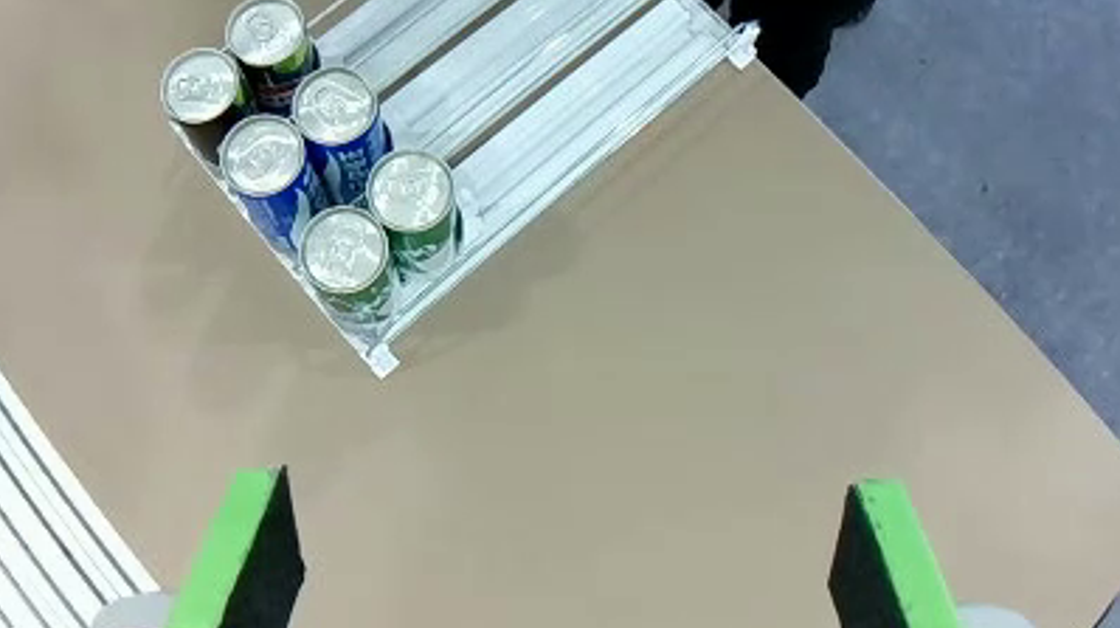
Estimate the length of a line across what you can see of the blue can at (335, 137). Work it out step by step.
Actual span ≈ 4.9 cm
Endpoints: (307, 149), (382, 118)
Apparent span = √((382 - 307)² + (149 - 118)²) = 81 px
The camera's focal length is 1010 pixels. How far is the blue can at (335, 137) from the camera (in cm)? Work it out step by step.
Distance = focal length · actual span / apparent span = 1010 · 4.9 / 81 = 61.1 cm
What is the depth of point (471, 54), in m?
0.761
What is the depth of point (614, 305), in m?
0.717
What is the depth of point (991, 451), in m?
0.701
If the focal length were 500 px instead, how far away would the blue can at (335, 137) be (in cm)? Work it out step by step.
Distance = focal length · actual span / apparent span = 500 · 4.9 / 81 = 30.2 cm
